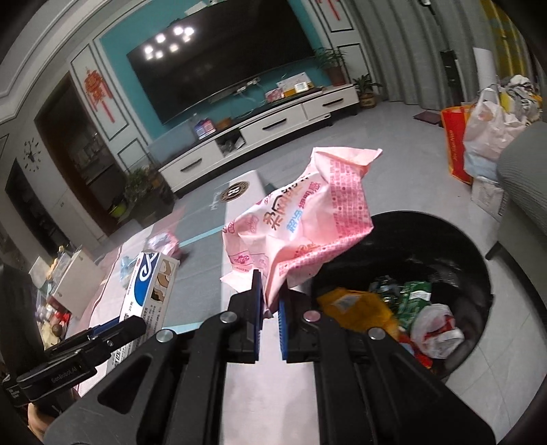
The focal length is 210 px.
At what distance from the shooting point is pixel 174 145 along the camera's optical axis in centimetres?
173.4

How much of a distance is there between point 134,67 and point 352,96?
220.0 cm

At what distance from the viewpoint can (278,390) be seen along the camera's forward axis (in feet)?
0.520

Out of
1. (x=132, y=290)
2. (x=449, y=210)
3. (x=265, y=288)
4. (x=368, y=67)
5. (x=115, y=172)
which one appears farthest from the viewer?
(x=115, y=172)

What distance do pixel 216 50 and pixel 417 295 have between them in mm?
2215

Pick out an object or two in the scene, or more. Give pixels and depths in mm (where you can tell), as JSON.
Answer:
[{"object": "grey sofa", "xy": [523, 164]}, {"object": "crumpled pink wrapper", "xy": [301, 233]}, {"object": "bin", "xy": [479, 260]}, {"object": "plastic bag", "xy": [489, 134]}, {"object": "box", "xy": [150, 284], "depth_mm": 161}, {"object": "red bag", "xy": [455, 137]}]

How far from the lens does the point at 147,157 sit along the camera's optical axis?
1.907m

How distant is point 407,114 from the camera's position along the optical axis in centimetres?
148.5

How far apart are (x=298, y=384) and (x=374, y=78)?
2.746m

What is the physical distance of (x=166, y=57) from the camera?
1353 millimetres

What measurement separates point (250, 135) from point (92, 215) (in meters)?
2.451

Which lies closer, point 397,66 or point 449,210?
point 449,210

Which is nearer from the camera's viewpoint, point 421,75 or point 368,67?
point 421,75

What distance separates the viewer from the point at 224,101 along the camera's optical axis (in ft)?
5.819

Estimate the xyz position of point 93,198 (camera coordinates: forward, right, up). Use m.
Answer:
(2.258, -2.607, 0.360)

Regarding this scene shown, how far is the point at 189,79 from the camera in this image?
154.1 centimetres

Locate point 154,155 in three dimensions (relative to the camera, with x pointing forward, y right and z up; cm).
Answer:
(173.6, -112.5, 64.5)

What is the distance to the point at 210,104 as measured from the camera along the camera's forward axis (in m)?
1.762
